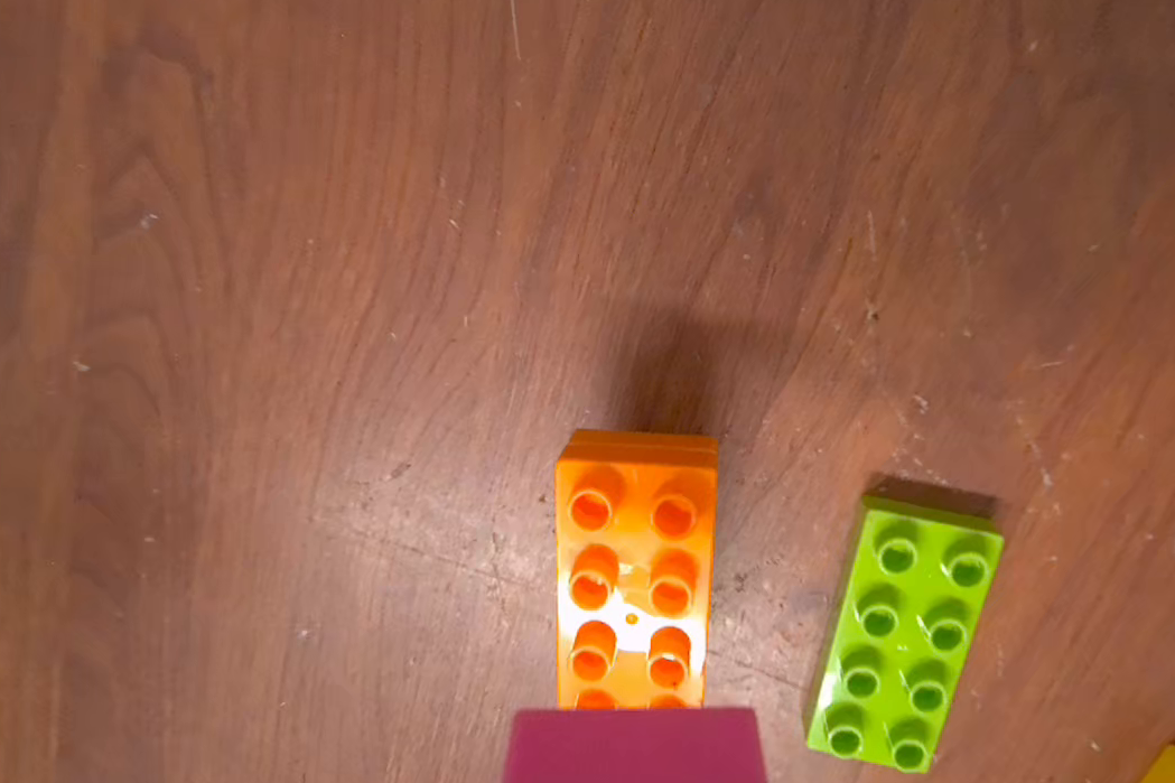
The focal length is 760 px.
1. Is the long green brick near (924, 555) narrow enough to fit in a gripper that opens to 6 centimetres? (Y/N)
Y
2. hey, quick one: which side does the long green brick near (924, 555) need to scoot toward to be centred horizontally in the picture?
left
